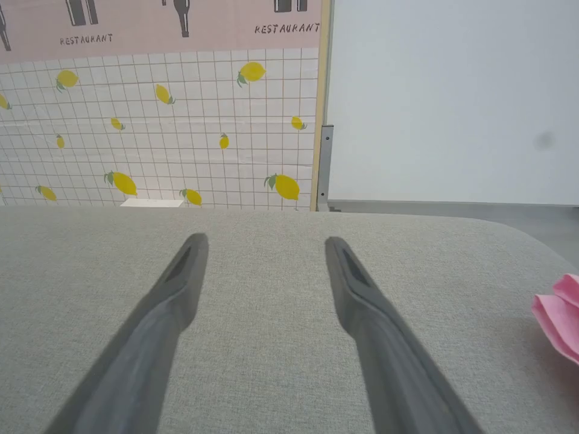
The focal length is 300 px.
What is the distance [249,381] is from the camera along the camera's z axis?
23.4 cm

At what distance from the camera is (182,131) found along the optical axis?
3.079 ft

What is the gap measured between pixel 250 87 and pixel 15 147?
911 millimetres

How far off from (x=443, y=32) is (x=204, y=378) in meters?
1.133

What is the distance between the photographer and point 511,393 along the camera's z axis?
23.8 cm

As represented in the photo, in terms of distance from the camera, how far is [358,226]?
0.463 m

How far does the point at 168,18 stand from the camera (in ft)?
2.577

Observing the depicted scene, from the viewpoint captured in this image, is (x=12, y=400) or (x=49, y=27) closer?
(x=12, y=400)

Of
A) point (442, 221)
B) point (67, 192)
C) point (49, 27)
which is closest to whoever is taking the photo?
point (442, 221)

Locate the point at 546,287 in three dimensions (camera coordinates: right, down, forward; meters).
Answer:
(0.286, 0.079, 0.355)

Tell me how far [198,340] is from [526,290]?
1.160 ft

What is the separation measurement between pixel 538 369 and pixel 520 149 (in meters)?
1.118

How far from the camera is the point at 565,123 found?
3.516 ft

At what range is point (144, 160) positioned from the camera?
38.92 inches

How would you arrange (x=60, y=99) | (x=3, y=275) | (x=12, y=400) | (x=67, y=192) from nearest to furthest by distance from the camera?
1. (x=12, y=400)
2. (x=3, y=275)
3. (x=60, y=99)
4. (x=67, y=192)

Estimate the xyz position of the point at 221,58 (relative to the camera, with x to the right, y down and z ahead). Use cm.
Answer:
(-19.4, -45.8, 83.6)

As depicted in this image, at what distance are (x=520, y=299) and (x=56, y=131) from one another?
1.276 metres

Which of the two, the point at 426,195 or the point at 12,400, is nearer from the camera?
the point at 12,400

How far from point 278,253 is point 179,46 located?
29.74 inches

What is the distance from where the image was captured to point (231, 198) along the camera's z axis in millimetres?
1052

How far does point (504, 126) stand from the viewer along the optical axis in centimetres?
108.2

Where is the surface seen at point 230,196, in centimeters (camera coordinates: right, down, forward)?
(-20.9, -7.2, 104.9)

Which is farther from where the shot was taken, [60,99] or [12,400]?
[60,99]
